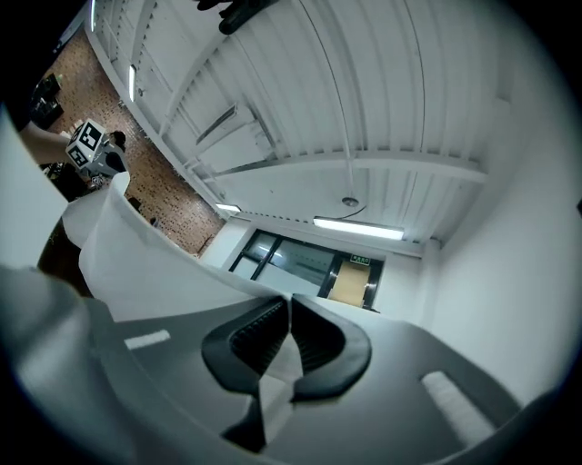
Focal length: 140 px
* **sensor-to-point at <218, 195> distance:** 4.05 meters.
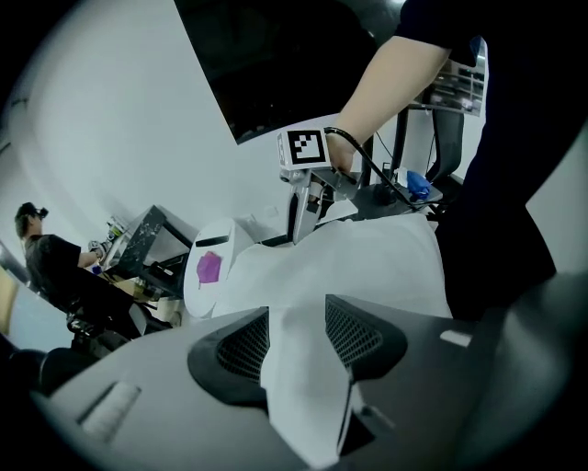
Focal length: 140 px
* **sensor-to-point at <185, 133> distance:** 0.53 meters.
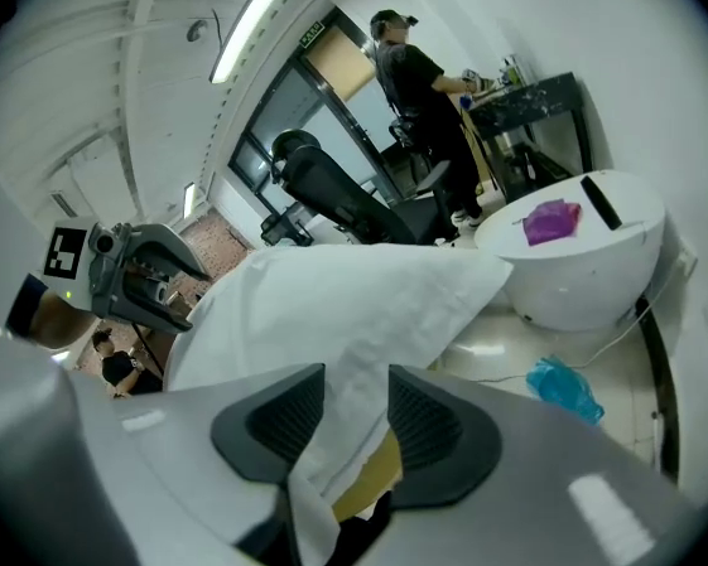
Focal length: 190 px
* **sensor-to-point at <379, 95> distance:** 1.67 meters.
